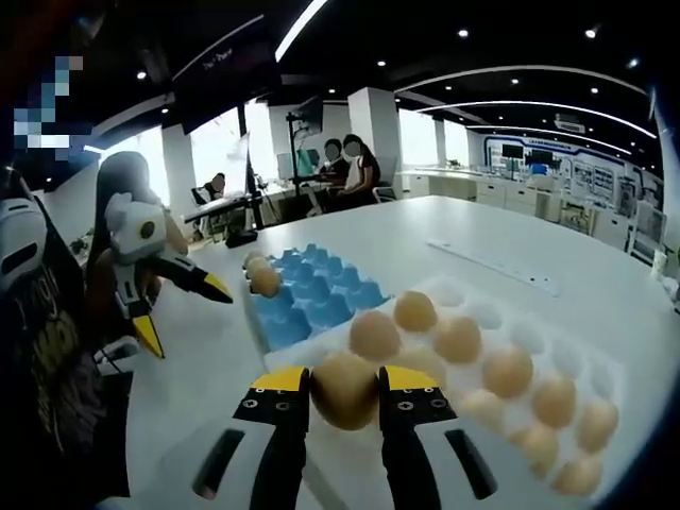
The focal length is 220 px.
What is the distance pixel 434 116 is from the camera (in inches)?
201.69

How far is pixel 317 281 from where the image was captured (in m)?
0.286

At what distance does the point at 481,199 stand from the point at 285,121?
400.3 centimetres

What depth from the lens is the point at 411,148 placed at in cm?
507.6

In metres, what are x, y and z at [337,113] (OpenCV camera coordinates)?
(-0.157, -3.336, 4.212)

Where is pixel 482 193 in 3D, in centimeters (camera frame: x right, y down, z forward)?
(164.4, -81.2, 220.6)

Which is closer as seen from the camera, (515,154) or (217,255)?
(217,255)

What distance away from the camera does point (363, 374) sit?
10.6cm

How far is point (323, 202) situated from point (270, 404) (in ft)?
7.823

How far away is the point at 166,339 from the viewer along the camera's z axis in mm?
226

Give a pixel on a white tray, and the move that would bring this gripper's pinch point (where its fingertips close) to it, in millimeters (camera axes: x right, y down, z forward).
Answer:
[499, 319], offset (143, 1, 51)

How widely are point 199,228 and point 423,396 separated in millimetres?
4316

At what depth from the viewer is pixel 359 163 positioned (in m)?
2.125

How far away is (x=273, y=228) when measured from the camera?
708 millimetres

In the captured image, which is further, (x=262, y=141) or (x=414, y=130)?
(x=414, y=130)

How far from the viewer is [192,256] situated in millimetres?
552

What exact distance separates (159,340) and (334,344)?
0.259 metres

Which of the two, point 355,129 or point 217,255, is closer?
point 217,255
